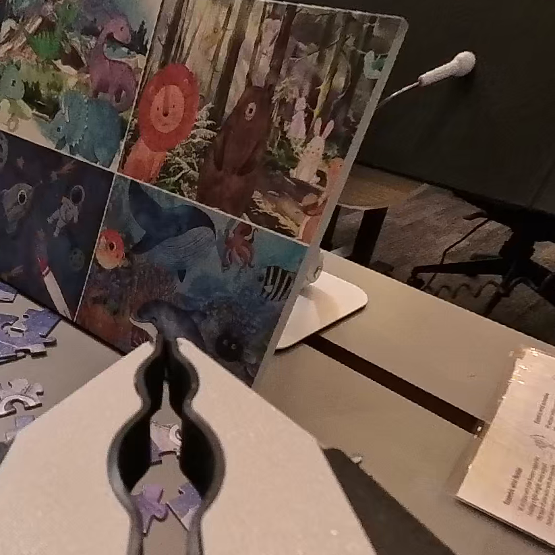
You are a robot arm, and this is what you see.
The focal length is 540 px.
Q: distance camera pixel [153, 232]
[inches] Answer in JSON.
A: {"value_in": 14.1}
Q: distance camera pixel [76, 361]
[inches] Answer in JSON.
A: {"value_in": 13.6}
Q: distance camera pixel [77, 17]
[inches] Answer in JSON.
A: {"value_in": 15.5}
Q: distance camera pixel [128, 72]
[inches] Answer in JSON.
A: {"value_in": 14.7}
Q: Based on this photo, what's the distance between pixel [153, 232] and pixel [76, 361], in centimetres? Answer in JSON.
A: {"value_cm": 10.0}
